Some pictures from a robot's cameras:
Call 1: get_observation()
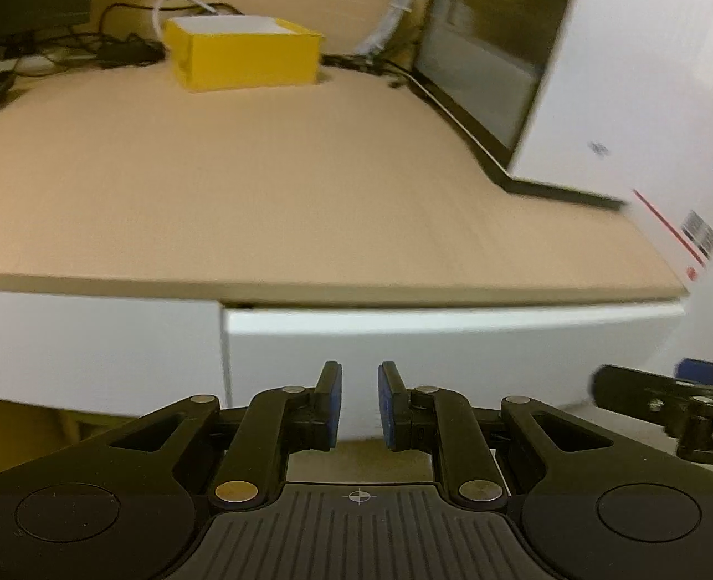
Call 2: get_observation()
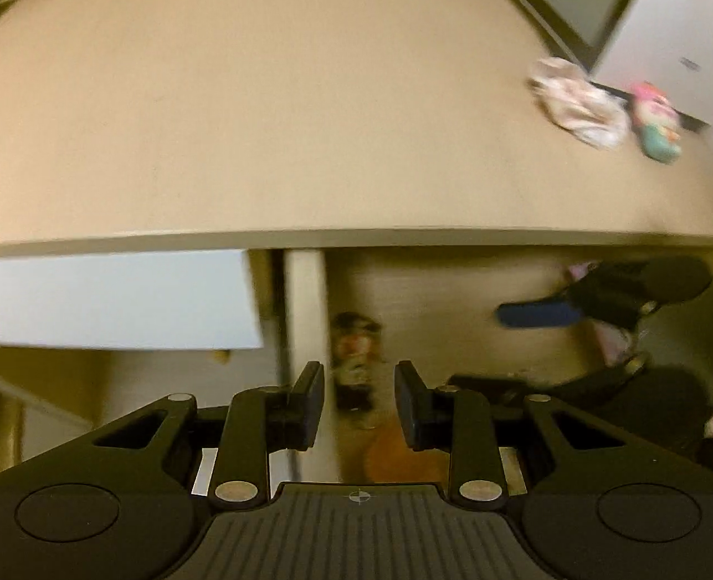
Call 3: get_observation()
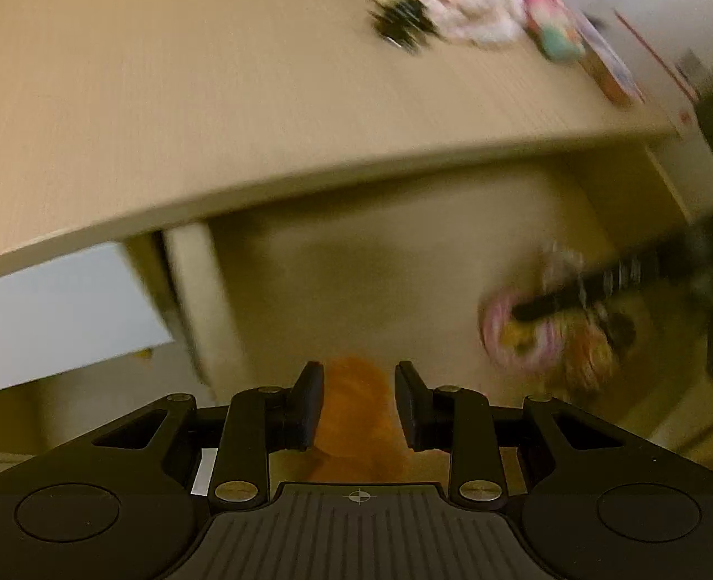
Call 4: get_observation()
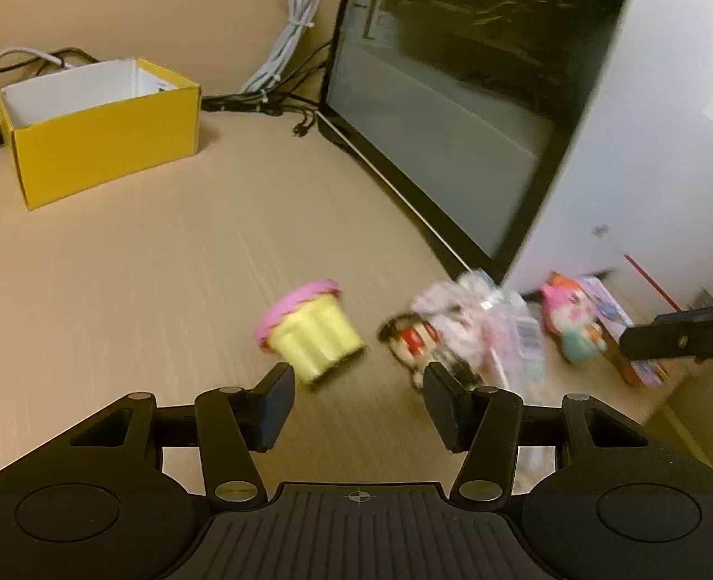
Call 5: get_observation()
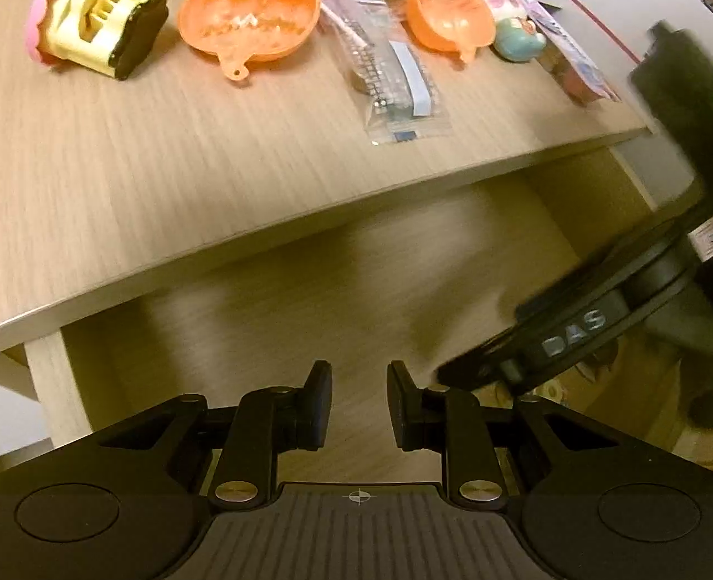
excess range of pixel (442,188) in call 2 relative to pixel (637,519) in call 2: 177 millimeters
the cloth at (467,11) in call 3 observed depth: 214 millimeters
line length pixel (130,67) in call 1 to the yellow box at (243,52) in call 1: 264 millimeters
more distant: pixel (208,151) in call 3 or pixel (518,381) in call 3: Pixel (518,381) in call 3
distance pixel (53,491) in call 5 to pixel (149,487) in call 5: 19 millimeters
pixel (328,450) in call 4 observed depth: 199 millimeters
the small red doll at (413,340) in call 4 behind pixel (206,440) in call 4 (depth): 169 millimeters
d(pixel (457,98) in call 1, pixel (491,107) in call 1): 95 millimeters
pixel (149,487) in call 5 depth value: 56 millimeters
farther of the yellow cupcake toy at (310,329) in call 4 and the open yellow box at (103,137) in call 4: The open yellow box
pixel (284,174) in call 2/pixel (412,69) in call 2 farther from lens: Pixel (412,69) in call 2
